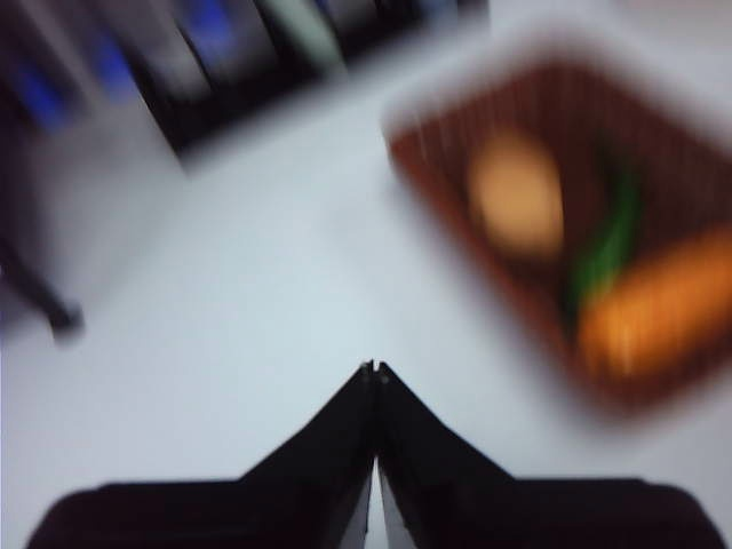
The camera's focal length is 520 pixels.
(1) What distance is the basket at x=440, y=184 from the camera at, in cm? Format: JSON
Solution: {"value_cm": 38.0}
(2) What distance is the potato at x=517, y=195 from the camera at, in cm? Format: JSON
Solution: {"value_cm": 34.2}
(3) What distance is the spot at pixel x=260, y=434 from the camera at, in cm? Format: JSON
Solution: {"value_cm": 36.0}
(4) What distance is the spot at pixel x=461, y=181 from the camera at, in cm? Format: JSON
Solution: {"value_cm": 46.0}
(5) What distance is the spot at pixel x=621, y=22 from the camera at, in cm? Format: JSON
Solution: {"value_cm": 56.6}
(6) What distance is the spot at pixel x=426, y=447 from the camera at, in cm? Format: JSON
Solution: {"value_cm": 8.8}
